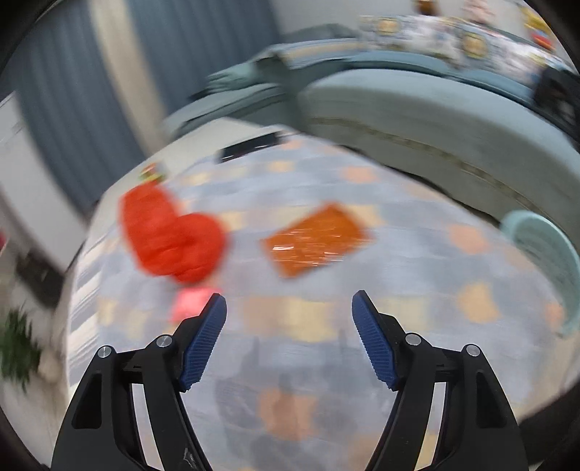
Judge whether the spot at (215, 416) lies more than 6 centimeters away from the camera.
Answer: yep
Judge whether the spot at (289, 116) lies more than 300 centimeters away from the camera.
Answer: nope
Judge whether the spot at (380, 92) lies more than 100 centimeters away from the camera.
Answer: nope
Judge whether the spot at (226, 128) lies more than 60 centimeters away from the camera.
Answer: yep
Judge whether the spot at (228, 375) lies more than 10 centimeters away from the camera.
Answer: yep
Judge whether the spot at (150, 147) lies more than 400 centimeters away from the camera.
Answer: nope
